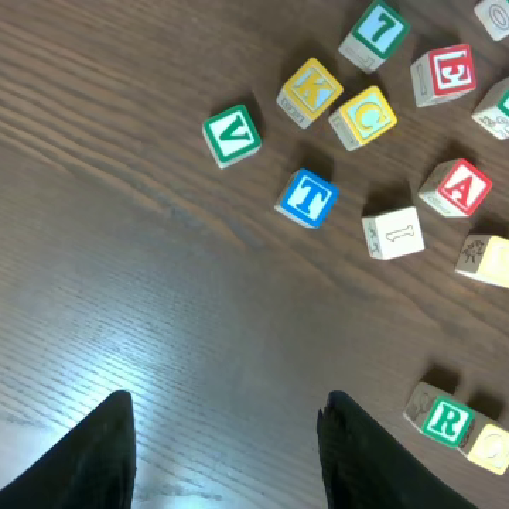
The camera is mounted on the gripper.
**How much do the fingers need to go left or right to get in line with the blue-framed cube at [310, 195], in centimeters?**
Right: 5.7 cm

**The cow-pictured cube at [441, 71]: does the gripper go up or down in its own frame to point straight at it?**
Up

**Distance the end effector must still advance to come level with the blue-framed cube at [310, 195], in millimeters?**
219 mm

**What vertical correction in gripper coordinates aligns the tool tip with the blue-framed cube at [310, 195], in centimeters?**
Down: 2.6 cm

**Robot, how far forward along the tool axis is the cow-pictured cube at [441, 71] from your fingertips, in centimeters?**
25.3 cm

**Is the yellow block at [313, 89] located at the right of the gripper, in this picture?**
Yes

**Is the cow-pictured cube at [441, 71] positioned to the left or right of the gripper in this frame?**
Right

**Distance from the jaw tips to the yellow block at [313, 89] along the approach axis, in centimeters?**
24.5 cm

